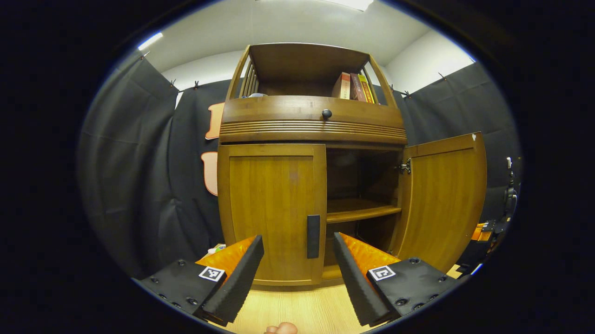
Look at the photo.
Relative to the camera, is the spot at [393, 154] farther off than the shoe cabinet seen at [311, 134]?
Yes
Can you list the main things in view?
A wooden cabinet, some books on its upper shelf, dark curtains, and two gripper fingers with orange parts and square printed markers.
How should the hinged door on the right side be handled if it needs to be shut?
Push it gently inward on its hinges, keeping the gripper fingers clear of the gap as it closes.
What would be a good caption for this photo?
A robot gripper faces a wooden cabinet in a room hung with dark curtains.
